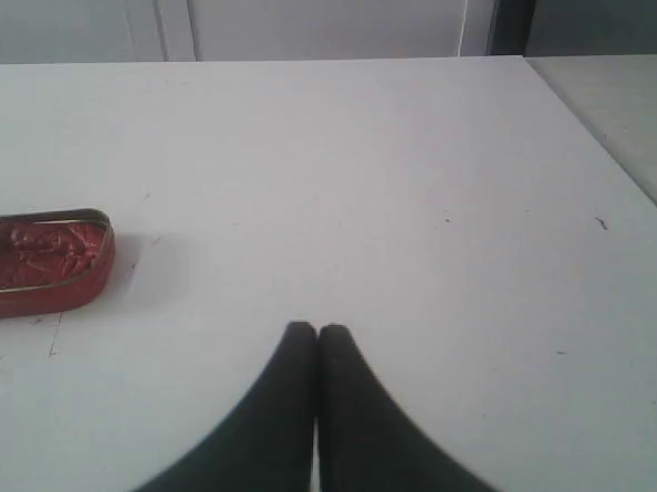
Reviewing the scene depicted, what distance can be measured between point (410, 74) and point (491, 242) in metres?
0.31

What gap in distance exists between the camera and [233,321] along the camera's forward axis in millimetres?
341

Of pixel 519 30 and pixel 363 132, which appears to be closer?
pixel 363 132

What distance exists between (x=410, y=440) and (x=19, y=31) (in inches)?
35.05

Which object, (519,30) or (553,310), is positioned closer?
(553,310)

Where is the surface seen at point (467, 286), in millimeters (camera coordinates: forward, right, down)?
(356, 89, 26)

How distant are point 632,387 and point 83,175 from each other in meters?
0.44

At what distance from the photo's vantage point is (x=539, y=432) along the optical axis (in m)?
0.28

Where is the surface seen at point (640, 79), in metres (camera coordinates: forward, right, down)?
(0.599, 0.342, -0.183)

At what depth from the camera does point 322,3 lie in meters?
0.74

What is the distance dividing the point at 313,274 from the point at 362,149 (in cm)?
17.2

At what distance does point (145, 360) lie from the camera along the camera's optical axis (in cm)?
32.0

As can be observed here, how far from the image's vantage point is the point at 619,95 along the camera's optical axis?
569 mm

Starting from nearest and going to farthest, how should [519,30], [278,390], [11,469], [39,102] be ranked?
[278,390], [11,469], [39,102], [519,30]

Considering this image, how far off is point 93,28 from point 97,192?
16.83 inches

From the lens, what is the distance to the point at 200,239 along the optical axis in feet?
1.32

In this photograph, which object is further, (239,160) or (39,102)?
(39,102)

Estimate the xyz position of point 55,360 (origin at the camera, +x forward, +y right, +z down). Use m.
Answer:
(0.322, -0.159, 0.067)

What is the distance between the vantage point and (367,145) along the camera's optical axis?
50.3 centimetres

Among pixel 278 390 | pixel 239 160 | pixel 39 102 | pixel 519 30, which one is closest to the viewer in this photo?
pixel 278 390

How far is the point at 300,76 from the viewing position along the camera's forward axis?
2.087ft

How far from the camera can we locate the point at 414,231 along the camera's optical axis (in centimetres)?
40.2

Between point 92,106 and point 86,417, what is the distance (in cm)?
40.4
